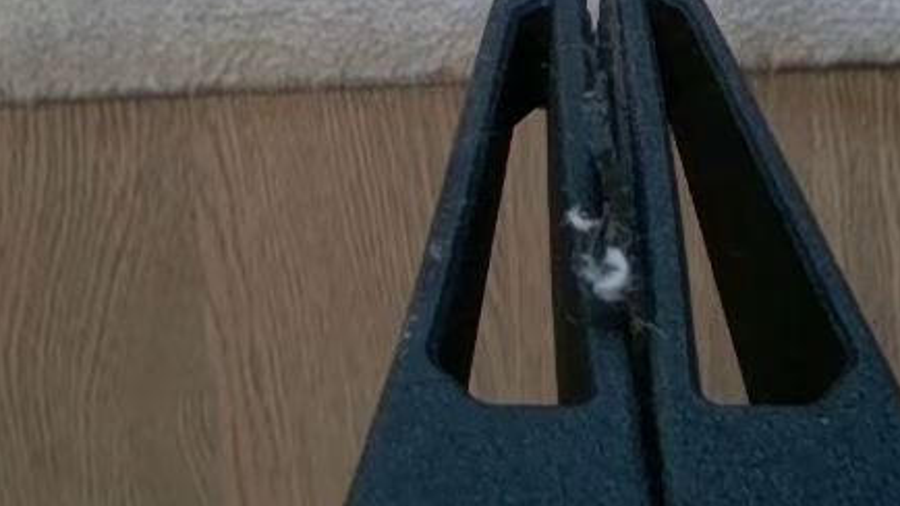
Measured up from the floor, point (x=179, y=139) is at 0 mm.
